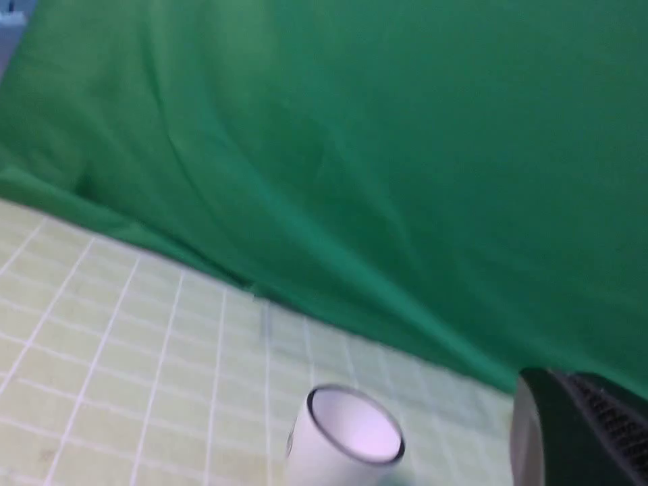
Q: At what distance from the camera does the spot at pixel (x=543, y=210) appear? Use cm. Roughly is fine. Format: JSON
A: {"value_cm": 66}
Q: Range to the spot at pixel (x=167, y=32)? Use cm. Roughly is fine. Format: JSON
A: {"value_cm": 59}
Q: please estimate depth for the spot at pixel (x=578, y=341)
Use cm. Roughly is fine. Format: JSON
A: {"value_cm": 72}
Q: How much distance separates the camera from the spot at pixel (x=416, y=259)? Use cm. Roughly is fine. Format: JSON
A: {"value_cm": 68}
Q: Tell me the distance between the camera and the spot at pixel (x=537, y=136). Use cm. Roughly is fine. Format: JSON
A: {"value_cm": 63}
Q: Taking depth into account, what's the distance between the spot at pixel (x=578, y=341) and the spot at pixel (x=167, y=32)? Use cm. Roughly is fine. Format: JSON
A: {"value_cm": 57}
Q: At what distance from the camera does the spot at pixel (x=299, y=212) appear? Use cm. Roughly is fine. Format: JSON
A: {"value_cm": 66}
